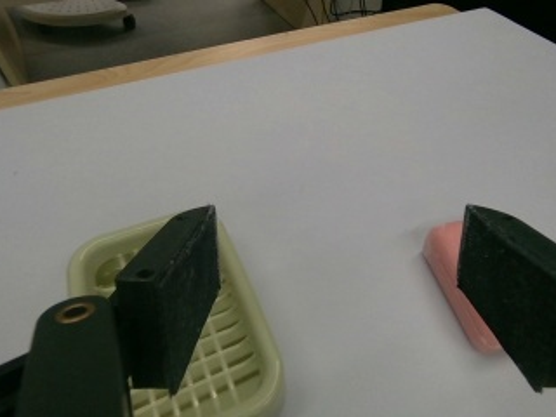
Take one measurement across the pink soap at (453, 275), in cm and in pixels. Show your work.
Actual span ≈ 7.4 cm
Opposite edges: (438, 226), (478, 350)
Apparent span = √((478 - 438)² + (350 - 226)²) = 130 px
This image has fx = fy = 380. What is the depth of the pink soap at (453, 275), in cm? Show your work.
Distance from the camera = focal length × actual span / apparent span = 380 × 7.4 / 130 = 21.6 cm
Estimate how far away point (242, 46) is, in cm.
43.8
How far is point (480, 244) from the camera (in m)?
0.093
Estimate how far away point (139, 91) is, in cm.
35.4
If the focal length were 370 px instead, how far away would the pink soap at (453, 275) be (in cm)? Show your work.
Distance from the camera = focal length × actual span / apparent span = 370 × 7.4 / 130 = 21.1 cm
